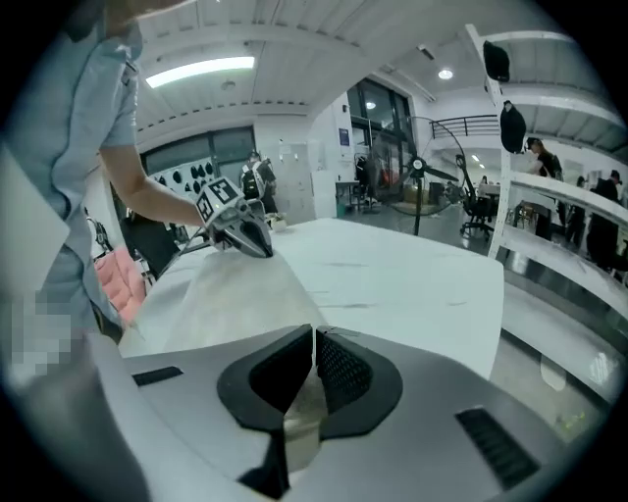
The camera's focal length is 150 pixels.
**Question:** the depth at the spot at pixel (339, 120), in m?
**Answer:** The depth of the spot at pixel (339, 120) is 2.89 metres.

**Question:** In this picture, how far from the camera is the spot at pixel (361, 320), in m?
**Answer:** The z-distance from the camera to the spot at pixel (361, 320) is 0.16 metres.

**Question:** How far away from the viewer does the spot at pixel (363, 259) sit, in m?
**Answer:** The spot at pixel (363, 259) sits 0.30 metres from the camera.

**Question:** I'm wondering how far the spot at pixel (361, 320) is from the spot at pixel (364, 157). (in m)
**Answer:** The real-world distance between the spot at pixel (364, 157) and the spot at pixel (361, 320) is approximately 4.56 metres.

